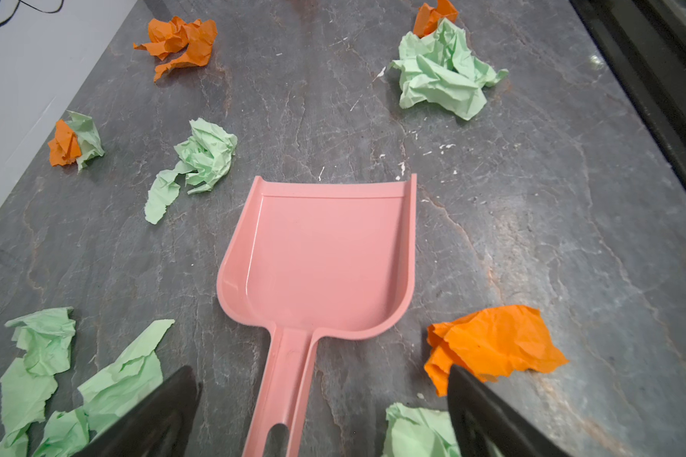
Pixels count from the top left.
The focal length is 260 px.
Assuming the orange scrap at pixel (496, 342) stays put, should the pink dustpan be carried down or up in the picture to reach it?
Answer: down
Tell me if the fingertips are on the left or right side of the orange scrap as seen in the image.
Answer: left
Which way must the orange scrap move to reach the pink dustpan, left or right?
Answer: left
